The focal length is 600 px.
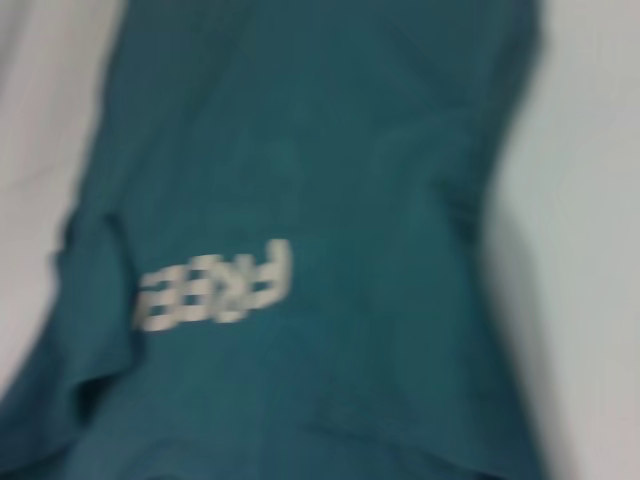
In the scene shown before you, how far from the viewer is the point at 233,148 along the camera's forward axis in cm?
51.1

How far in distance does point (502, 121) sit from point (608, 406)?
164mm

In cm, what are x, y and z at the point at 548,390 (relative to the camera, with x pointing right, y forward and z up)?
(10.4, 28.7, -6.9)

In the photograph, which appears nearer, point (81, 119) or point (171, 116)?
point (171, 116)

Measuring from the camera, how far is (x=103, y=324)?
536 millimetres

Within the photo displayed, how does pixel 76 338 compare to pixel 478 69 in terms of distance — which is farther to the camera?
pixel 76 338

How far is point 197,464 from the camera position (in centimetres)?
41.7

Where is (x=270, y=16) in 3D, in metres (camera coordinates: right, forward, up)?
(-0.049, 0.541, 0.201)

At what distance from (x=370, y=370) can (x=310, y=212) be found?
12.7 centimetres

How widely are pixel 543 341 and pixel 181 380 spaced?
27.4 centimetres

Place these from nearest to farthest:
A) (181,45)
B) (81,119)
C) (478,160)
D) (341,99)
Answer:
(478,160), (341,99), (181,45), (81,119)

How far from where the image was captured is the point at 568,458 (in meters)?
0.27

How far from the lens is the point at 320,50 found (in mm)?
478

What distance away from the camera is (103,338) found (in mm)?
530

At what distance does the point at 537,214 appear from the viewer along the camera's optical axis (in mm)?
317

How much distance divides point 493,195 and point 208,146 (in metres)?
0.29

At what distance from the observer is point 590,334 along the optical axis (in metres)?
0.28

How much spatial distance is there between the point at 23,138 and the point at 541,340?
2.560 feet

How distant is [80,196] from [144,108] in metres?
0.12

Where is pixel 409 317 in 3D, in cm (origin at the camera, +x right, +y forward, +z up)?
(4.7, 34.0, -4.2)

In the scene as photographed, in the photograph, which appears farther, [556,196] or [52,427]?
[52,427]

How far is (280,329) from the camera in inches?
16.05

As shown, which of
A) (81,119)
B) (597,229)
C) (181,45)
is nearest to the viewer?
(597,229)
